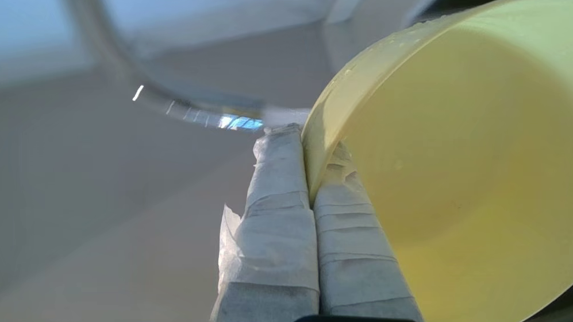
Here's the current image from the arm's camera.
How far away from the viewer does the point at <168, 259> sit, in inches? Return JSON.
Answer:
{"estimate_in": 21.5}
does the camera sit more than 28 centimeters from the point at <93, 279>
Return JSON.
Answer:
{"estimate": true}
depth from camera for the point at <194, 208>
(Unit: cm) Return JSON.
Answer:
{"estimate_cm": 56.6}
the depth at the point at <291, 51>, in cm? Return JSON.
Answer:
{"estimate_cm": 65.8}
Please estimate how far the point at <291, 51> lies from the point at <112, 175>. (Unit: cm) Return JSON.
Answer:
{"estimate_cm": 36.1}
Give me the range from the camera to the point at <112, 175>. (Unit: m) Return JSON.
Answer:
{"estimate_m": 0.551}
